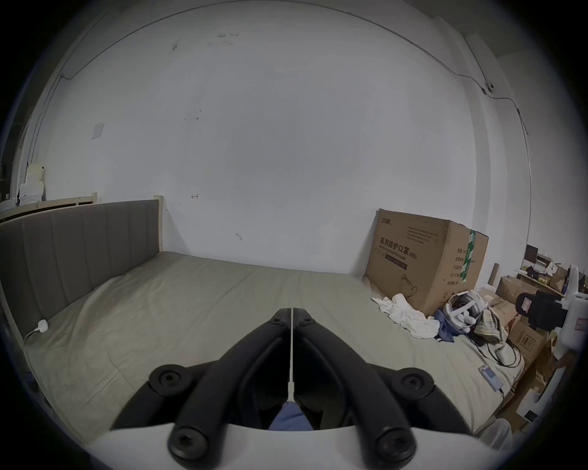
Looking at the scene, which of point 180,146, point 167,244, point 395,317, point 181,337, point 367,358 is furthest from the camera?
point 167,244

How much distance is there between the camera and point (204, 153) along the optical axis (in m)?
0.956

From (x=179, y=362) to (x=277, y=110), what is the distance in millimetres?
1326

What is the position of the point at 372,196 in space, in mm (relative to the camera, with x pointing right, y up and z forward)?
(552, 278, 1128)

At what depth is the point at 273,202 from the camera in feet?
3.513

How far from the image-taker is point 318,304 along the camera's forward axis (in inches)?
29.43

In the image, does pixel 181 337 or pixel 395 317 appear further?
pixel 395 317

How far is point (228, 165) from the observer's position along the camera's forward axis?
99.3cm

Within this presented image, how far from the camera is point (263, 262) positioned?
1137 mm

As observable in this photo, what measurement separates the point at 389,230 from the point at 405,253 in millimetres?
226

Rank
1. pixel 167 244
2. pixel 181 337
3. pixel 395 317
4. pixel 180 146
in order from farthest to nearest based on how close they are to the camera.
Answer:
pixel 167 244 → pixel 180 146 → pixel 395 317 → pixel 181 337

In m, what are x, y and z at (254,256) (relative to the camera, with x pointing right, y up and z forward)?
(-0.258, -0.137, 1.123)

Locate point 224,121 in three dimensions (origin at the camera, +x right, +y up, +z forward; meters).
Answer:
(-0.460, 0.755, 0.925)

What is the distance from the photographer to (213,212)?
1.041m

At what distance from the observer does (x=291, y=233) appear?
1.120m

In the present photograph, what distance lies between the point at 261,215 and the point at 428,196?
1.378m

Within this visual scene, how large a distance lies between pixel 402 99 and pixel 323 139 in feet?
2.932

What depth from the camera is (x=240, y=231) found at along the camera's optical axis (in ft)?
3.557

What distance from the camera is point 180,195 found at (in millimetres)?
991

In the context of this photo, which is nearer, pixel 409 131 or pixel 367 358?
pixel 367 358

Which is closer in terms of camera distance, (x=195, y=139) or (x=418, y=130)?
(x=195, y=139)

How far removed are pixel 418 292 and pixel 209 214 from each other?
1275 millimetres

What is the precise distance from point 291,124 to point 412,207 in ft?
3.615
